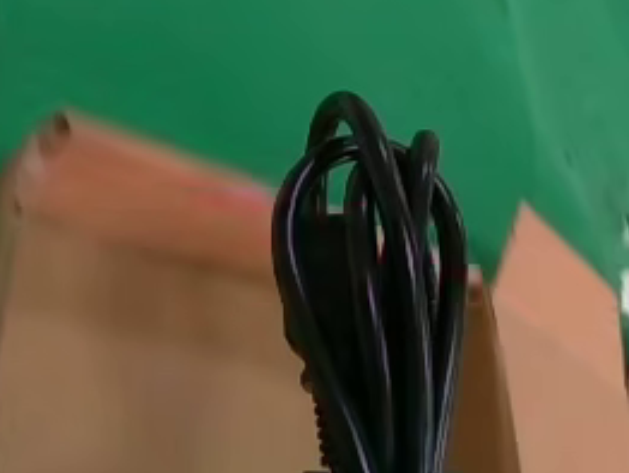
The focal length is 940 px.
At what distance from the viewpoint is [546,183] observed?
0.506 m

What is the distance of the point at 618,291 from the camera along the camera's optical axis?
51.4cm

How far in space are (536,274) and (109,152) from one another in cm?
20.2

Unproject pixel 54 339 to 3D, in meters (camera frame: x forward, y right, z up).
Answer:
(0.282, -0.077, -0.030)

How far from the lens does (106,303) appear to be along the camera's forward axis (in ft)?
0.979

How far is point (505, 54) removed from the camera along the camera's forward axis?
527 mm

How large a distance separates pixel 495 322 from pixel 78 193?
6.27 inches

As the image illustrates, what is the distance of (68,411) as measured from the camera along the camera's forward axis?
0.279m

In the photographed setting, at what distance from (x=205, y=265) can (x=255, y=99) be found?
84mm

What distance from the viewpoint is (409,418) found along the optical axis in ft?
0.499

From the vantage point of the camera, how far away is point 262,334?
1.110 feet

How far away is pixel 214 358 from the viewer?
1.054ft

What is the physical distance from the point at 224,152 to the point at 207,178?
7.8cm

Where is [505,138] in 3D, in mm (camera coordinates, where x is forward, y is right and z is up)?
(497, 102, 53)

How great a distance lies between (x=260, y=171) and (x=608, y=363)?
8.12 inches

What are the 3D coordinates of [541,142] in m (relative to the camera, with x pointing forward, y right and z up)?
(0.520, 0.126, 0.052)

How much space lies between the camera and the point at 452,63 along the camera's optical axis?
0.487 meters
